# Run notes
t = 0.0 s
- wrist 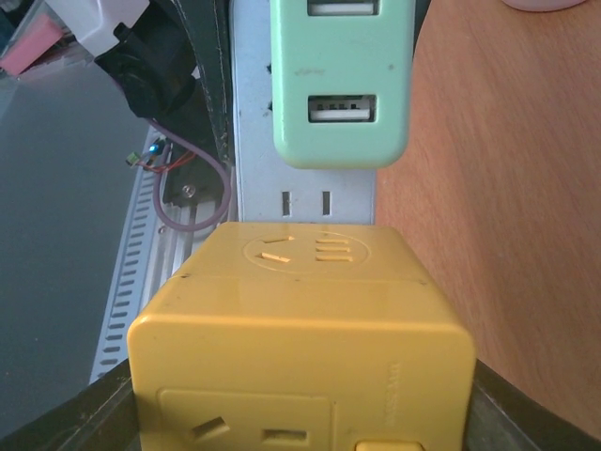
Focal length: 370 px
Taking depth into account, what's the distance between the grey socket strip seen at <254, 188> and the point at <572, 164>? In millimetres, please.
294 millimeters
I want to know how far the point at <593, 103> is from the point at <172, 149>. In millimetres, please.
414 millimeters
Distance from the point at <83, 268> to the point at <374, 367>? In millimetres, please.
424 millimeters
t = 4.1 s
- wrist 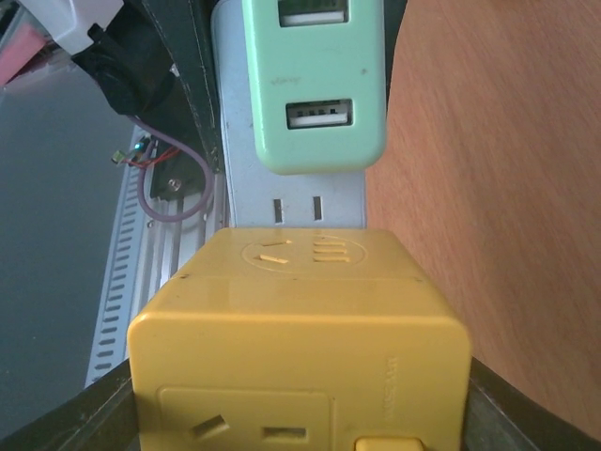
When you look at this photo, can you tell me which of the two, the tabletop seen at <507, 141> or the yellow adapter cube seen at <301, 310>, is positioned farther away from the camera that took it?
The tabletop
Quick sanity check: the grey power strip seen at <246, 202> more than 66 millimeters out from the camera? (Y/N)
Y
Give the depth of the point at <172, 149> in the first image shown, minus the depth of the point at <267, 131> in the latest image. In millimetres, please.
338 millimeters
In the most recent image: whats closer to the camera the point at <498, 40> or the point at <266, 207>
The point at <266, 207>
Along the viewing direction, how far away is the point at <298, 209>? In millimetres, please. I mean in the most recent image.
114 millimeters
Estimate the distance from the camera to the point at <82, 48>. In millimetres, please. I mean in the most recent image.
318 millimeters
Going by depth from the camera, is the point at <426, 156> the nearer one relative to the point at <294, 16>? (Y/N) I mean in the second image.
N
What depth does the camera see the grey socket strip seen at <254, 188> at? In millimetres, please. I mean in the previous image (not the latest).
115 millimeters
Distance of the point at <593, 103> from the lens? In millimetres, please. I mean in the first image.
311 millimeters
